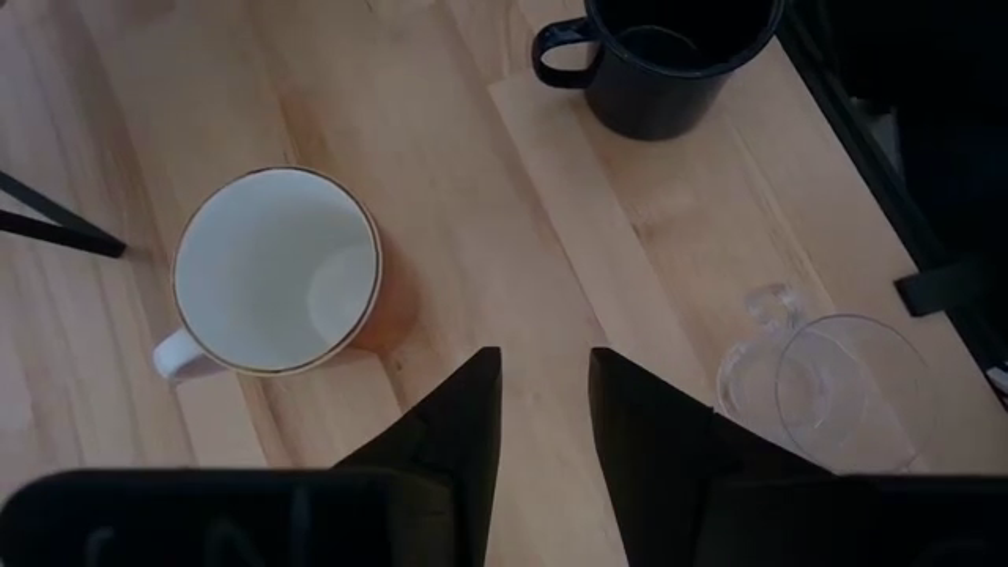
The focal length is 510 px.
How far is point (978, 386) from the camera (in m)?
0.305
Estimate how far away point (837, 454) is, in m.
0.303
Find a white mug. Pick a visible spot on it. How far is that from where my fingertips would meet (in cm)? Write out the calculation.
Where the fingertips would meet: at (554, 377), depth ≈ 11.0 cm
White mug: at (277, 274), depth ≈ 22.9 cm
Ahead = object depth - fingertip depth = 22.9 - 11.0 = 11.9 cm
Right of the fingertips ≈ -11.3 cm
Down from the fingertips ≈ -2.5 cm
Total distance = √(ahead² + right² + down²) = √(11.9² + (-11.3)² + (-2.5)²) = 16.6 cm
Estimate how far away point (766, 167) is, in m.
0.335
